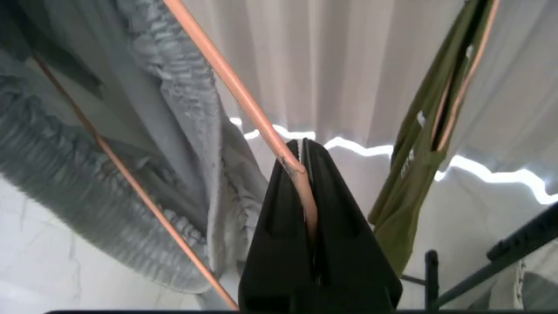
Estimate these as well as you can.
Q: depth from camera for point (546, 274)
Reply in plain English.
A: Roughly 71.8 centimeters from the viewpoint.
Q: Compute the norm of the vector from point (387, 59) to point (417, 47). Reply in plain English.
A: Close to 10.5 centimeters.
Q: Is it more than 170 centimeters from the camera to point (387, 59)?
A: no
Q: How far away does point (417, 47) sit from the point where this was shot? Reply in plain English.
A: It's roughly 95.8 centimeters from the lens.
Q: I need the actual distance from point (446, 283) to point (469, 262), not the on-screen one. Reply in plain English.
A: Somewhere around 13.9 centimeters.
